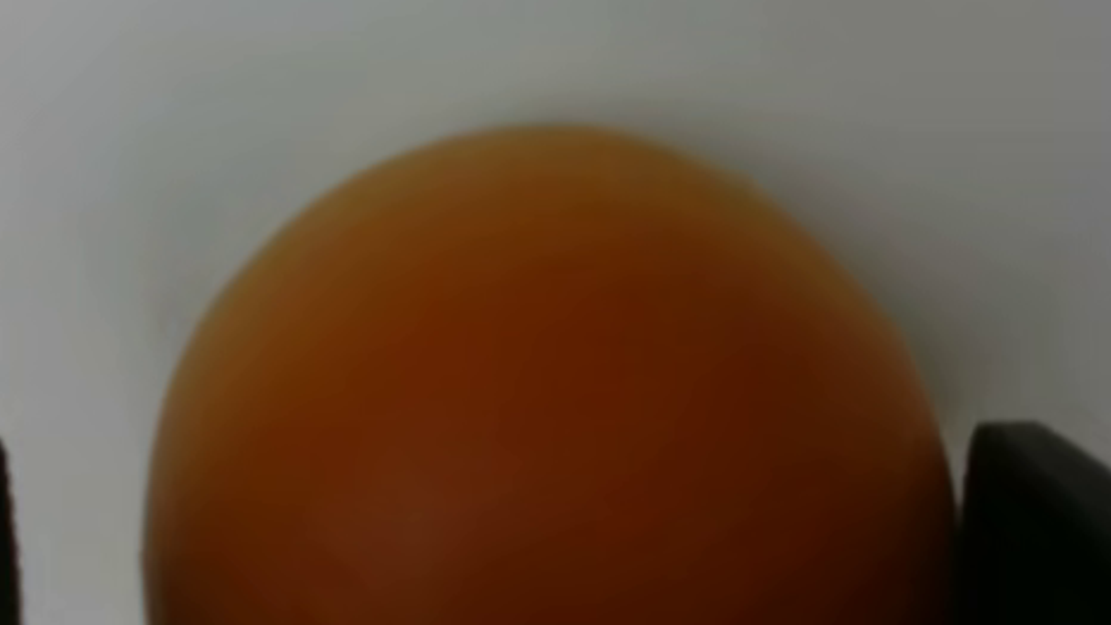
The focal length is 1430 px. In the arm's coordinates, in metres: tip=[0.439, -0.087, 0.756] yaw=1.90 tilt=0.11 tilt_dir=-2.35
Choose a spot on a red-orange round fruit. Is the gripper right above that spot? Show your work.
Red-orange round fruit: at (549, 421)
Spot straight below the gripper: (495, 510)
Error right in the image: about 0.004 m
Error up in the image: about 0.015 m
Image right, in the arm's axes = (cos(yaw), sin(yaw)) = (cos(1.90), sin(1.90)) = (-0.323, 0.946)
Image up, in the arm's axes = (-sin(yaw), cos(yaw)) = (-0.946, -0.323)
Move = error right * image right + error up * image up = 0.004 * (-0.323, 0.946) + 0.015 * (-0.946, -0.323) = (-0.015, -0.001) m
Goal = tip + move = (0.439, -0.087) + (-0.015, -0.001) = (0.424, -0.088) m
Length of the move = sqrt((-0.015)^2 + (-0.001)^2) = 0.015 m
Lined up (within 0.02 m)? 0.015 < 0.02, so yes
